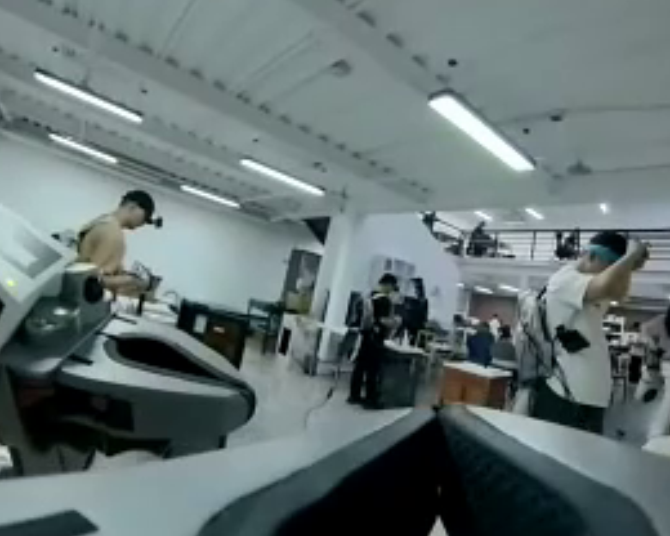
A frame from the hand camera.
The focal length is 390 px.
Looking at point 302,184 and point 228,240, what sits nearer the lens is point 302,184.
Looking at point 364,217 and point 485,168, what sits nearer the lens is point 485,168.
Looking at point 356,217 and point 235,73, what sits nearer the lens is point 235,73.
